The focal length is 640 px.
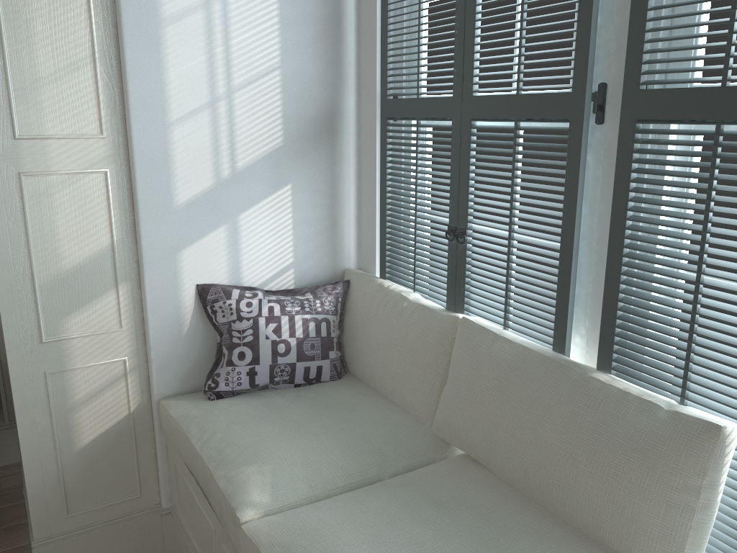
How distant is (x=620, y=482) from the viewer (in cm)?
128

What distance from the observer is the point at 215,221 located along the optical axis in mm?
2105

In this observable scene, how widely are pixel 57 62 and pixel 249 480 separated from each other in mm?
1279

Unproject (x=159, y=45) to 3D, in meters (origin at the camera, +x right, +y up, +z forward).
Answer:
(-0.62, 0.69, 1.90)

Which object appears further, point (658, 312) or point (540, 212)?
point (540, 212)

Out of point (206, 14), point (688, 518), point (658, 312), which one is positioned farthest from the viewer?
point (206, 14)

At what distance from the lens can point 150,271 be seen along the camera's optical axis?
2.03 metres

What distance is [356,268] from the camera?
2.43 metres

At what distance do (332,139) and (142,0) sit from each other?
737 millimetres

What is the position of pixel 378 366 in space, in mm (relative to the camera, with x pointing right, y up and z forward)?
(34, -289, 2056)

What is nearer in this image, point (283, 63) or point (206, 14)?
point (206, 14)

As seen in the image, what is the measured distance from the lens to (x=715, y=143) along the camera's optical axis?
1.17m

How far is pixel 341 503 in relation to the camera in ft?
5.02

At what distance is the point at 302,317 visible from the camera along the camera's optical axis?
214cm

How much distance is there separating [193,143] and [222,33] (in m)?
0.35

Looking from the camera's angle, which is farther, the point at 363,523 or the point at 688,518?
the point at 363,523

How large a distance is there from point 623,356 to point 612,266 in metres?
0.20

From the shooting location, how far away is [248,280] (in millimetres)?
2209

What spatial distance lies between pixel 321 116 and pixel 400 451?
3.81 ft

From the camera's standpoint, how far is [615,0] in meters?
1.38

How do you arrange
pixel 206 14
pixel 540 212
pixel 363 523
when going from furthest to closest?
pixel 206 14 → pixel 540 212 → pixel 363 523

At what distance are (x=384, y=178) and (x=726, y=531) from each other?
1394mm

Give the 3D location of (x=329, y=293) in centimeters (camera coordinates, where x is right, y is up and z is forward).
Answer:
(-14, -6, 224)
